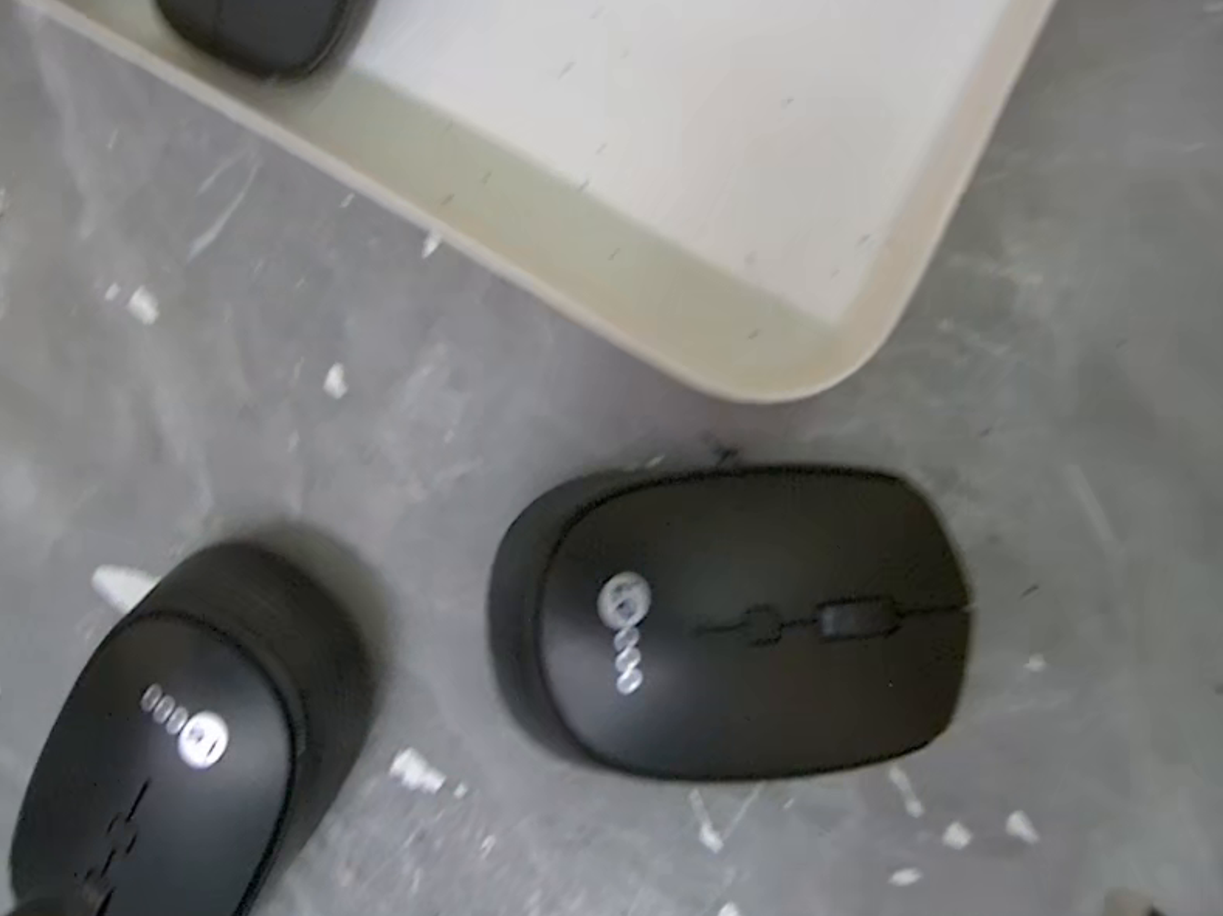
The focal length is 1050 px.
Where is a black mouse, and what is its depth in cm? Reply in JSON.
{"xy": [724, 614], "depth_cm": 20.7}
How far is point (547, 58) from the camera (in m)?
0.256
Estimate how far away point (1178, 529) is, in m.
0.221
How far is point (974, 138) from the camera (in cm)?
23.7
